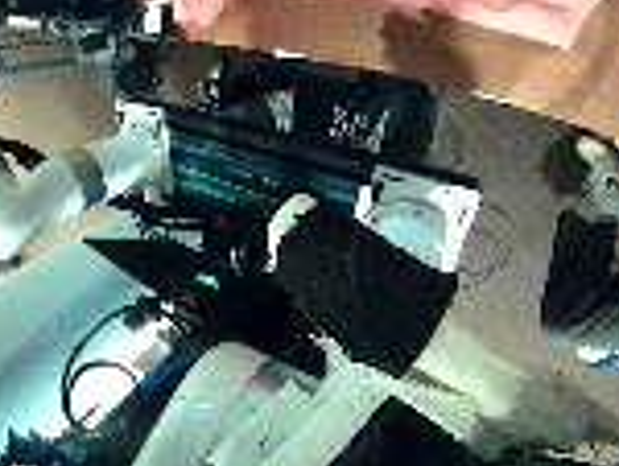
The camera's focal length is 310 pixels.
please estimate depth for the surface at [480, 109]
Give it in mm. 856 mm
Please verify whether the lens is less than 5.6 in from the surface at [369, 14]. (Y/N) N
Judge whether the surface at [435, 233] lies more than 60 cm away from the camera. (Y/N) N
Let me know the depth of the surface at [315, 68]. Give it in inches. 26.9 in
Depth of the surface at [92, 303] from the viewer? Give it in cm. 63.0 cm
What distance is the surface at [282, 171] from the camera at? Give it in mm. 431 mm
